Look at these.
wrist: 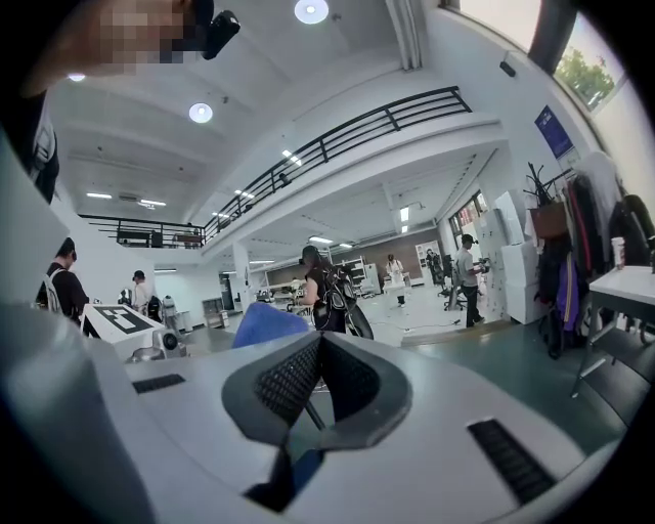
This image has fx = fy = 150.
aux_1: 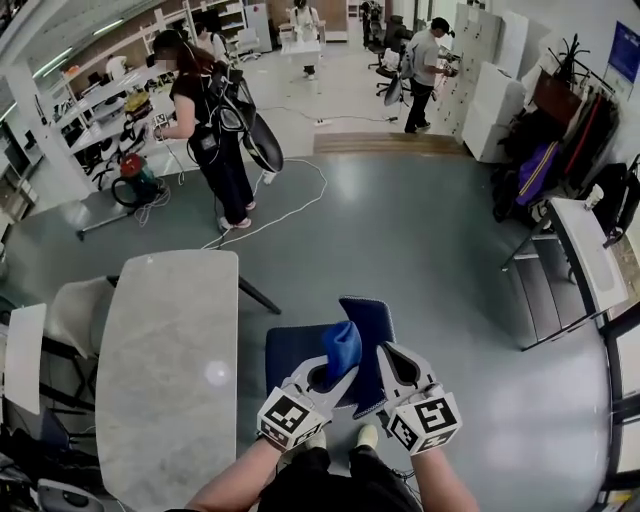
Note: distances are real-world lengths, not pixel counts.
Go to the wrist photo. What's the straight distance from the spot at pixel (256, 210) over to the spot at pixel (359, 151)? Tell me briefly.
Straight line: 2.24 m.

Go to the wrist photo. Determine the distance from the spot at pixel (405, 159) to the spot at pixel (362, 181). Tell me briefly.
~0.67 m

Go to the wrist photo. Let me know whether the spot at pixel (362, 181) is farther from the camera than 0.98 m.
yes

